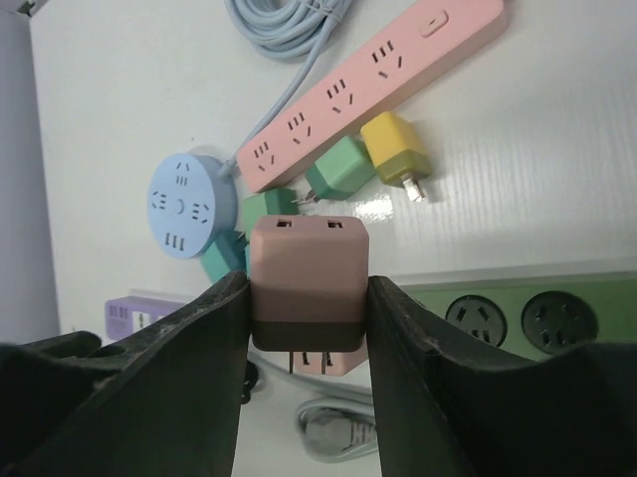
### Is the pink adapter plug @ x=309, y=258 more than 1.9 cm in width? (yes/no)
yes

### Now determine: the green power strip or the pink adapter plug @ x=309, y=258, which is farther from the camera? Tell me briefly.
The green power strip is more distant.

